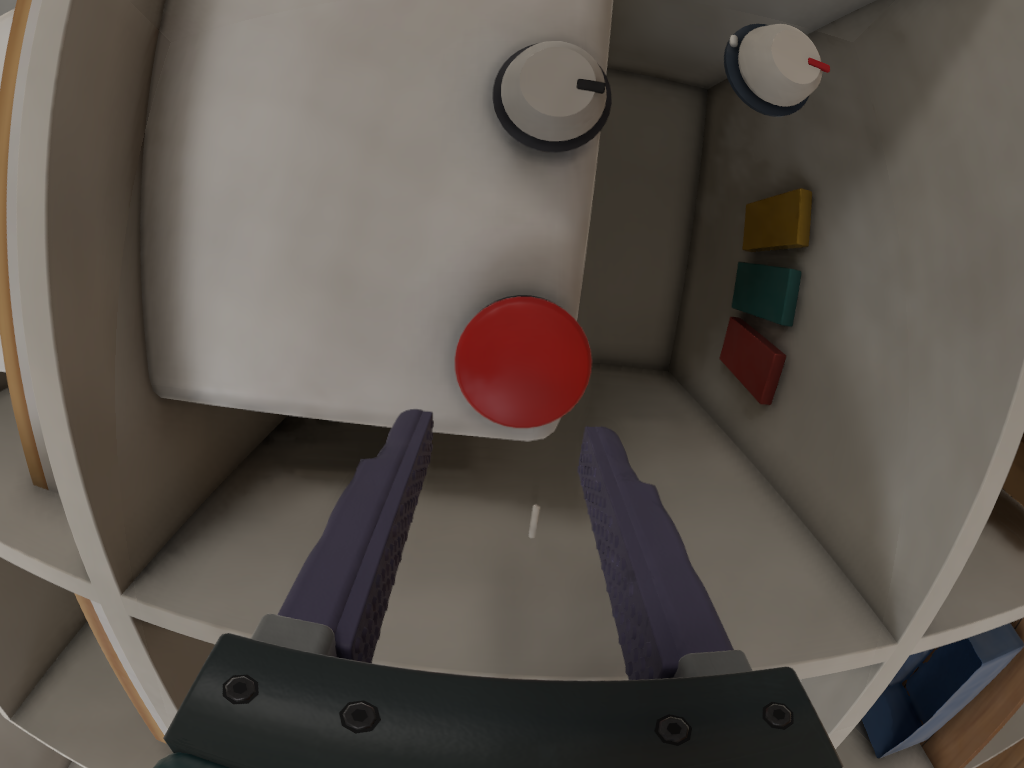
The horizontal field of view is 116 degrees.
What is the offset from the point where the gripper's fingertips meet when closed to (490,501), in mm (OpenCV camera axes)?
(-16, 79, 249)

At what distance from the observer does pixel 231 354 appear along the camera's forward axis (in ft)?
0.878

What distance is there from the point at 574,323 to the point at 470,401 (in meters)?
0.062

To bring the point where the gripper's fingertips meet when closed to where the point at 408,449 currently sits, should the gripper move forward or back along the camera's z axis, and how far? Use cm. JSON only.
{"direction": "back", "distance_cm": 3.2}

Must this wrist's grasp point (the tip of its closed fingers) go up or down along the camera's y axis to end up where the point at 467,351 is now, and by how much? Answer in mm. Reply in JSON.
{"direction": "up", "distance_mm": 34}

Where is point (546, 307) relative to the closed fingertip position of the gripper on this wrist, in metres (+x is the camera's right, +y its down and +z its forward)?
(0.017, -0.054, 0.062)

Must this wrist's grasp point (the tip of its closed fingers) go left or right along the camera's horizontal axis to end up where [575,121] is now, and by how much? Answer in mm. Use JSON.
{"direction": "right", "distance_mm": 28}

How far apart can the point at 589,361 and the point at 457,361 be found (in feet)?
0.206

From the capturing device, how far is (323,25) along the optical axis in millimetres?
208

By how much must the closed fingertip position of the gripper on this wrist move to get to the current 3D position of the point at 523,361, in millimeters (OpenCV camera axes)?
(7, -30, 66)

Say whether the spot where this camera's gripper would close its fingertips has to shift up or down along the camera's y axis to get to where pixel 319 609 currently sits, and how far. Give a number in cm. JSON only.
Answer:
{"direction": "down", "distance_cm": 1.8}

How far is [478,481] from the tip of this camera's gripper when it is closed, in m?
0.288

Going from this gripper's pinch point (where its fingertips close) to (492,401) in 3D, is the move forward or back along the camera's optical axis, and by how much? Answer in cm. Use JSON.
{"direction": "forward", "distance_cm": 7.4}

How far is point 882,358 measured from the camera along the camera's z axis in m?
0.327

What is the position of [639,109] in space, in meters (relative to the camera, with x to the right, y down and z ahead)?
(0.207, -0.445, 0.719)

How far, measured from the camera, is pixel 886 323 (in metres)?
0.323

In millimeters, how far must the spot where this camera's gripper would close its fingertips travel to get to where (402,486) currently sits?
56

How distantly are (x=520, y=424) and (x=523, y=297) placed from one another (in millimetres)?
62

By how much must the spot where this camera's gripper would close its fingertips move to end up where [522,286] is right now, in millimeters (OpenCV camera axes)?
(7, -69, 90)

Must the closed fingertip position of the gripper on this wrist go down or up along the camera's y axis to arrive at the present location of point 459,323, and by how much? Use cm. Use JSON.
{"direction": "up", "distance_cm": 5.1}
